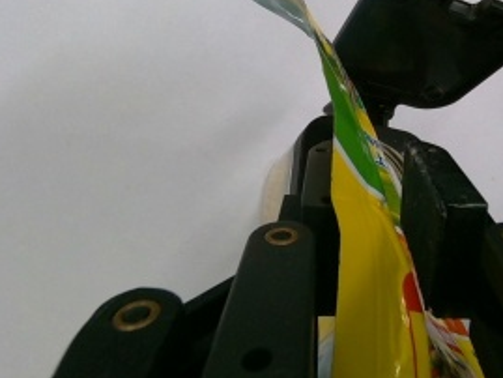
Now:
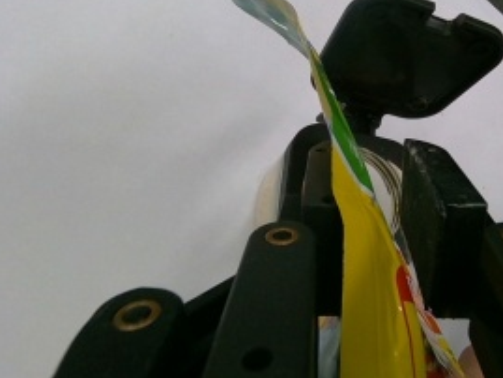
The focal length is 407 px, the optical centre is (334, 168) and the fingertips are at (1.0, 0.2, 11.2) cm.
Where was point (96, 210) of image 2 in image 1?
[95, 208]
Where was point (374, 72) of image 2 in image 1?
[389, 60]
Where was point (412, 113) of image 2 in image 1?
[427, 103]
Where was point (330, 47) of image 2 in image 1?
[344, 34]
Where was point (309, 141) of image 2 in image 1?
[322, 132]
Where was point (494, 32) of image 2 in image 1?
out of view
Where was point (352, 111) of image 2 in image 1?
[364, 101]
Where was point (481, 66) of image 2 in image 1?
out of view
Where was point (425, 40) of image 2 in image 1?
[446, 25]
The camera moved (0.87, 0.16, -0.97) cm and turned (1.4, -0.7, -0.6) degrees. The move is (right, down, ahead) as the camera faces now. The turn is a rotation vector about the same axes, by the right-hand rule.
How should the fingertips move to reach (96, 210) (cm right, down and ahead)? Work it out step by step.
Match in image 1: (95, 208)
Lens distortion: small
Without the rotation = (95, 208) rotated by (-1.4, 0.7, 0.6) degrees = (101, 215)
Disparity in x = 101 - 96 = 5 px, too small to triangulate
Estimated depth ≈ 23.9 cm
Right of the camera = (x - centre x) * depth / focal length = (96 - 334) * 23.9 / 407 = -14.0 cm
Down from the camera = (y - centre y) * depth / focal length = (210 - 168) * 23.9 / 407 = 2.5 cm
From the fingertips = (right, down, depth) - fingertips = (-14.0, 2.5, 23.9) - (1.0, 0.2, 11.2) = (-15.0, 2.3, 12.7) cm
Would the fingertips close on that exact spot? no
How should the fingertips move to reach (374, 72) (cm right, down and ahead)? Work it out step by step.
Match in image 1: (389, 60)
Lens distortion: small
Without the rotation = (389, 60) rotated by (-1.4, 0.7, 0.6) degrees = (395, 71)
Disparity in x = 395 - 374 = 21 px
Pixels from centre = 395 - 334 = 61 px
Depth = (focal length * move right - pixels from centre * move ahead) / disparity = (407 * 0.87 - 61 * (-0.97)) / 21 = (354.09 - (-59.17)) / 21 = 413.26 / 21 = 19.7 cm
Right of the camera = (x - centre x) * depth / focal length = (374 - 334) * 19.7 / 407 = 1.9 cm
Down from the camera = (y - centre y) * depth / focal length = (72 - 168) * 19.7 / 407 = -4.6 cm
From the fingertips = (right, down, depth) - fingertips = (1.9, -4.6, 19.7) - (1.0, 0.2, 11.2) = (0.9, -4.8, 8.5) cm
Would the fingertips close on that exact spot? no
